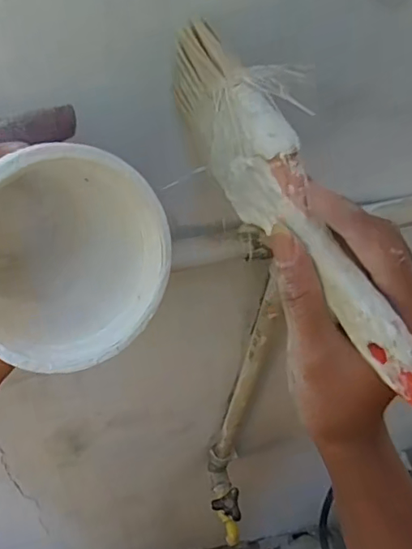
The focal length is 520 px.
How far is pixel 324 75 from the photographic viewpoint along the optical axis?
0.325 m

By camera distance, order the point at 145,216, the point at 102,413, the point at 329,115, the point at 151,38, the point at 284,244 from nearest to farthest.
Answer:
1. the point at 145,216
2. the point at 284,244
3. the point at 151,38
4. the point at 329,115
5. the point at 102,413

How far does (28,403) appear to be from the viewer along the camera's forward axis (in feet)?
1.724

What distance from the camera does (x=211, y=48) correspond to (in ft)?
0.881

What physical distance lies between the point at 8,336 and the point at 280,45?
0.695ft

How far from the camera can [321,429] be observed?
28.3cm

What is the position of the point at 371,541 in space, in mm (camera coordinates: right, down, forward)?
(101, 164, 308)

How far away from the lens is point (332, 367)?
258mm

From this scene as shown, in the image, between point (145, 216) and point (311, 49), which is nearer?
point (145, 216)

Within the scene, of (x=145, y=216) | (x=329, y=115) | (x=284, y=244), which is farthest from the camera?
(x=329, y=115)

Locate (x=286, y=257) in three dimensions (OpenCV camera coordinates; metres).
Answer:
(0.037, -0.006, 0.249)

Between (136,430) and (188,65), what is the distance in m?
0.511

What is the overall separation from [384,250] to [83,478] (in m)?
0.654

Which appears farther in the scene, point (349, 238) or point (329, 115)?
point (329, 115)

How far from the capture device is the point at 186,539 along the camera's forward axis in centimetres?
134.7

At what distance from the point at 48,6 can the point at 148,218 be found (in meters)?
0.120

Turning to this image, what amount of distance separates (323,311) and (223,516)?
23.82 inches

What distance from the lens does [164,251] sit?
0.746 ft

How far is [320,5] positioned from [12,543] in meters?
1.320

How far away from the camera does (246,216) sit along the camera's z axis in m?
0.286

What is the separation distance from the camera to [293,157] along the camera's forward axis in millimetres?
246

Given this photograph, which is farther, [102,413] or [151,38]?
[102,413]

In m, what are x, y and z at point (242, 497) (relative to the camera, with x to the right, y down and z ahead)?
(0.105, 0.640, 1.427)
